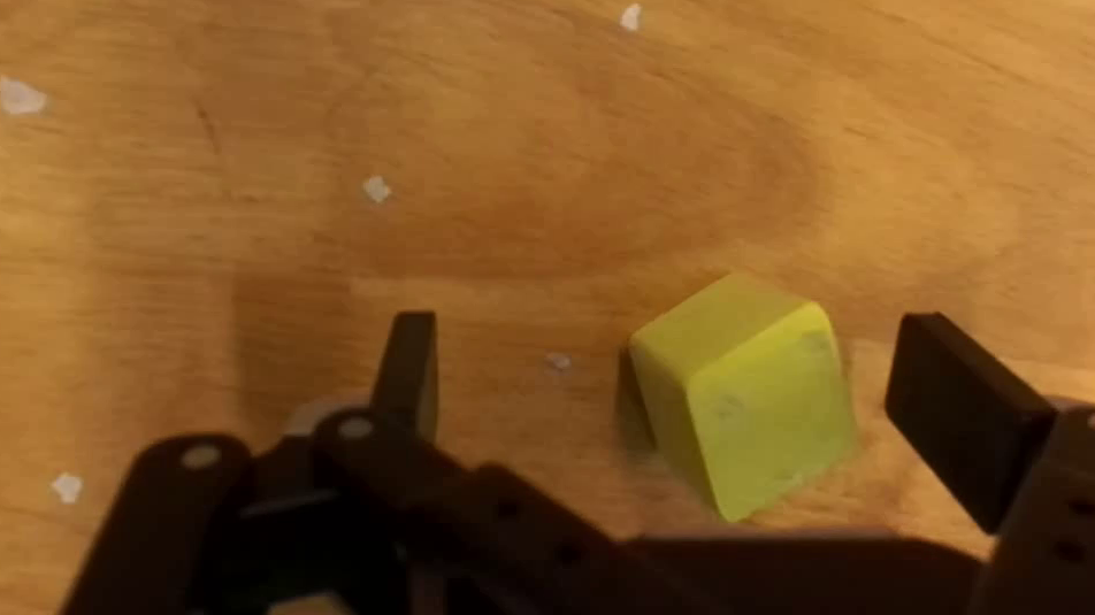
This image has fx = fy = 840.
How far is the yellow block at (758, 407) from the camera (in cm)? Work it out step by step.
Actual size ≈ 4.3 cm
Opposite edges: (689, 296), (804, 482)
Size in the image = √((804 − 689)² + (482 − 296)²) = 219 px
Distance = focal length × actual size ÷ size in the image = 840 × 4.3 ÷ 219 = 16.5 cm
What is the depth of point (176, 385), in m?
0.168
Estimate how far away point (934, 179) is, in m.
0.188
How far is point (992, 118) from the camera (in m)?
0.188
